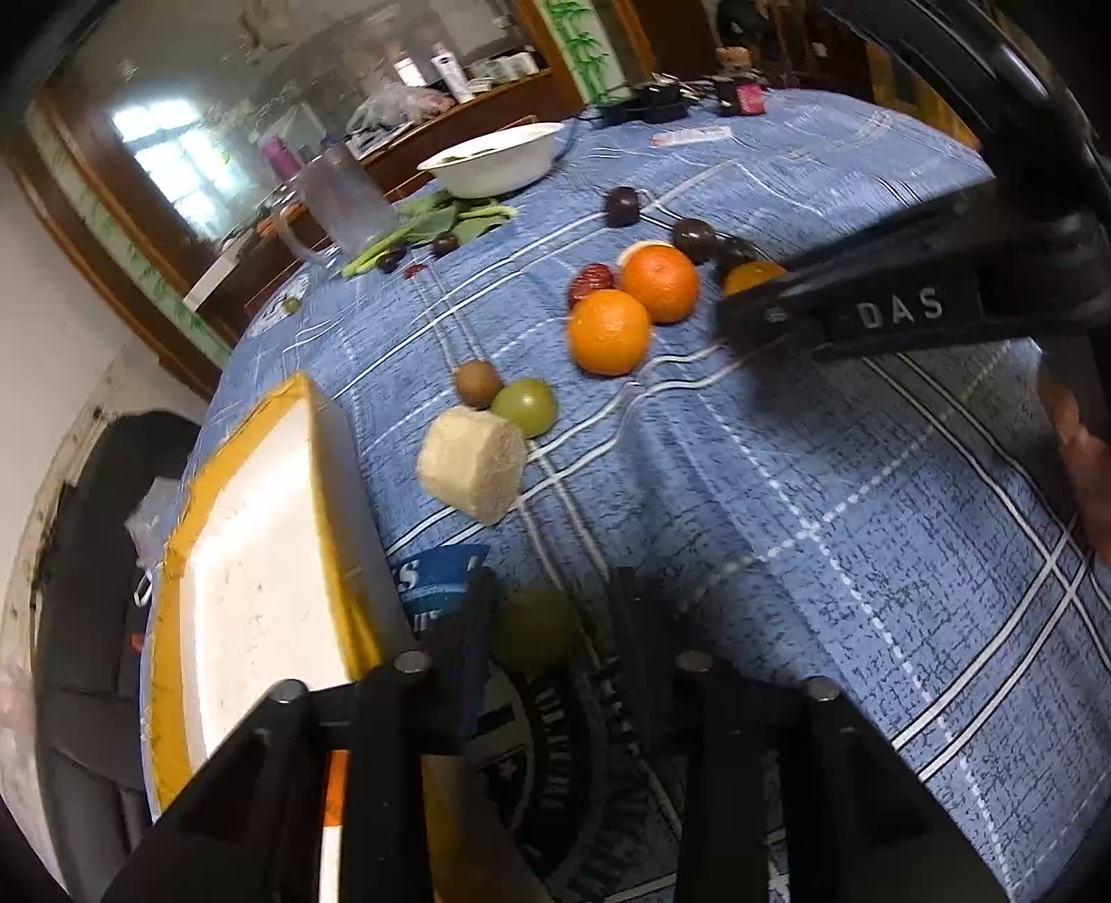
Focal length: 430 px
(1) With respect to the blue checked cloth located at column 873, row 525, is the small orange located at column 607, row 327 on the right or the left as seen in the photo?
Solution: left
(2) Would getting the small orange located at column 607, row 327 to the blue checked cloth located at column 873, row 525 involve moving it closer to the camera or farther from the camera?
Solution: closer
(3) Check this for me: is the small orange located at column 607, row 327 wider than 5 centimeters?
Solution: no
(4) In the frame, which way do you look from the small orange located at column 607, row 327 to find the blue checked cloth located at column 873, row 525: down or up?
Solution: down
